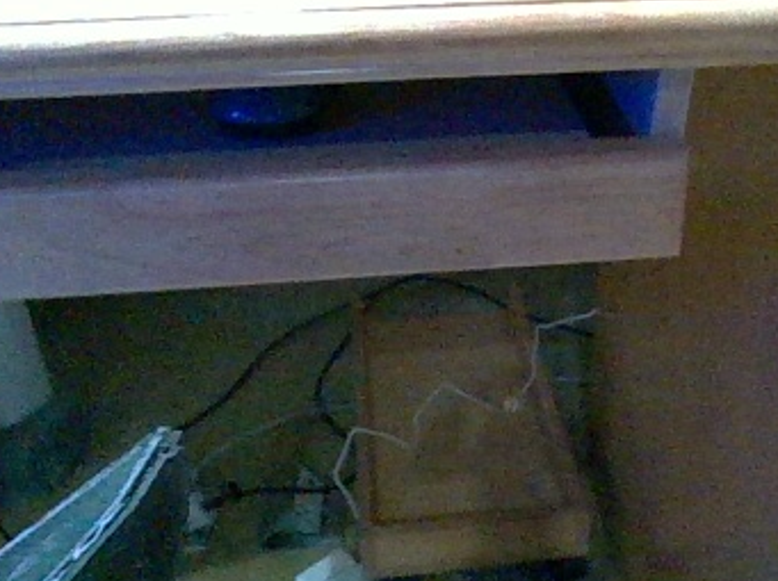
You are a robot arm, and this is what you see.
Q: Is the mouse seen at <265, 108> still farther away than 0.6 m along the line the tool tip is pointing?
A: no
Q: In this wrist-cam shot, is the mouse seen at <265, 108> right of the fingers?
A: no
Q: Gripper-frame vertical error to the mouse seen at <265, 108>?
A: 0.055 m down
